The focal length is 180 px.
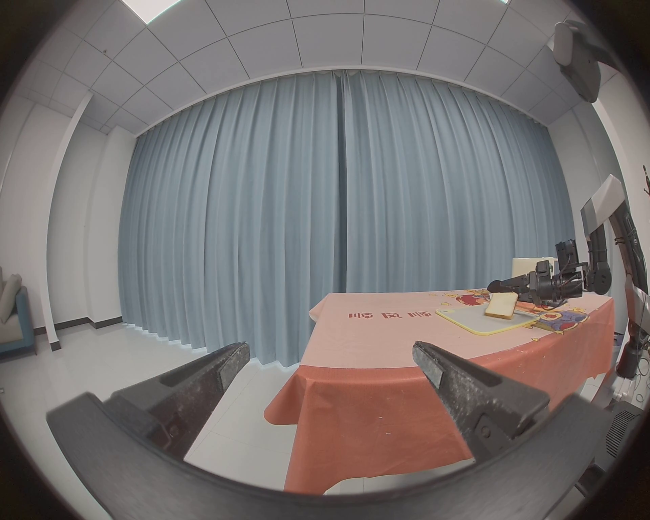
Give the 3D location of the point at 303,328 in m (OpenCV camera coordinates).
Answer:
(-0.169, 0.545, 1.279)

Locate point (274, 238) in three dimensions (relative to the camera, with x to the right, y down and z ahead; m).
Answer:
(-0.396, -0.153, 1.321)

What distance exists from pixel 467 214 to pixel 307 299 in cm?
142.5

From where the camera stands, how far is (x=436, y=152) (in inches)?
46.19

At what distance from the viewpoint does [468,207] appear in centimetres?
113.4

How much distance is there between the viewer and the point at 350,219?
121.6 centimetres

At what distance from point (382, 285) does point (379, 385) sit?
3.650ft

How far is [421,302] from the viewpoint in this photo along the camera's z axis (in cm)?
56.6

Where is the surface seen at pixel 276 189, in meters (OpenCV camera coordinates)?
(-0.398, -0.551, 1.316)

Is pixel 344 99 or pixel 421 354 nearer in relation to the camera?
pixel 421 354

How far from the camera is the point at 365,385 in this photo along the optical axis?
0.184m

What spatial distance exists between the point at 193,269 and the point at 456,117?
2872mm

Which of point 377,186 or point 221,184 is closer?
point 377,186

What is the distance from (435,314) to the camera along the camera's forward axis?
1.388 feet

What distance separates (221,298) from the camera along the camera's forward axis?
4.393ft

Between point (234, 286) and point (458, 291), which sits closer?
point (458, 291)

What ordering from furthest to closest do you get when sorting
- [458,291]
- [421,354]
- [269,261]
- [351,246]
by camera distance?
1. [269,261]
2. [351,246]
3. [458,291]
4. [421,354]

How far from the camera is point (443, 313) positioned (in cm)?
41.0

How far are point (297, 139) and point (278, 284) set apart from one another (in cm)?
120.3

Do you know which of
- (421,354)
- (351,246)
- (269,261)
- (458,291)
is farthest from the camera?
(269,261)

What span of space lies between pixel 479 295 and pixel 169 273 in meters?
2.371

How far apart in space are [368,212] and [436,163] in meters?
0.739

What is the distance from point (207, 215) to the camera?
4.445ft
